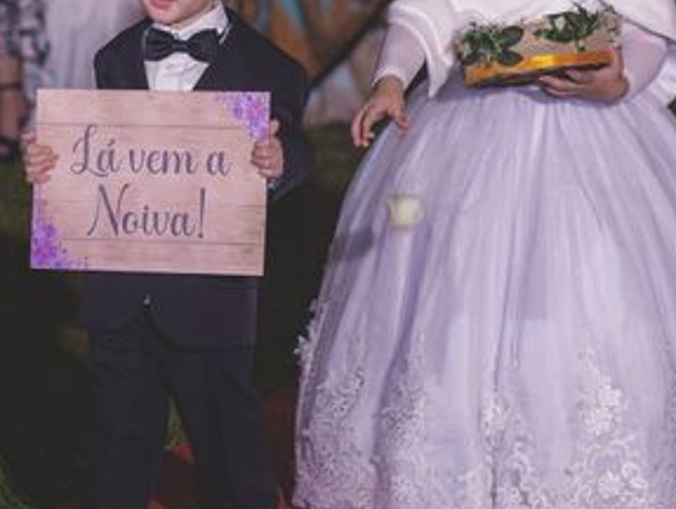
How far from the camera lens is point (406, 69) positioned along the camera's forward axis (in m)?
4.57

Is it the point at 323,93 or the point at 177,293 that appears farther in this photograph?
the point at 323,93

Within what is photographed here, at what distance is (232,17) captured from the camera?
4.32 metres

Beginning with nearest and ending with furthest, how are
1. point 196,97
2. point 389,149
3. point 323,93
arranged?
point 196,97, point 389,149, point 323,93

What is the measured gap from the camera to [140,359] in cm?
427

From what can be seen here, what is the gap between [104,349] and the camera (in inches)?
167

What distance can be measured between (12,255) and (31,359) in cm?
117

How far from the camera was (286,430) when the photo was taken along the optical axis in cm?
539

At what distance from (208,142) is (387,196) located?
26.5 inches

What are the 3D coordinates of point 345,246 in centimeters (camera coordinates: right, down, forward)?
(1, -2, 477)

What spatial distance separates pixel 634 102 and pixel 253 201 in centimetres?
98

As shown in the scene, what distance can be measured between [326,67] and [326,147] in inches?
12.5

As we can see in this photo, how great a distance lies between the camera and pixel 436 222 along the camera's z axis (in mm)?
4603

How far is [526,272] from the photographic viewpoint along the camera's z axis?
4.52 m

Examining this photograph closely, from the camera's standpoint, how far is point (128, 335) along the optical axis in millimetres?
4249

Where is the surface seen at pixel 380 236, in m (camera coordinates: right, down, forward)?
(0.08, -0.03, 4.68)

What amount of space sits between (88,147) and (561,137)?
0.97 metres

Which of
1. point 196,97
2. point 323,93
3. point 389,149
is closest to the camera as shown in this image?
point 196,97

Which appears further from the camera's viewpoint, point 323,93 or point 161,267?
point 323,93

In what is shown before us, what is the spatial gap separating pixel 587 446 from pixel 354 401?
45 centimetres

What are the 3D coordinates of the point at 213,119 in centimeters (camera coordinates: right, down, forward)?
(-21, -22, 410)

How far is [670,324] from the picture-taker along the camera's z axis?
14.9 ft
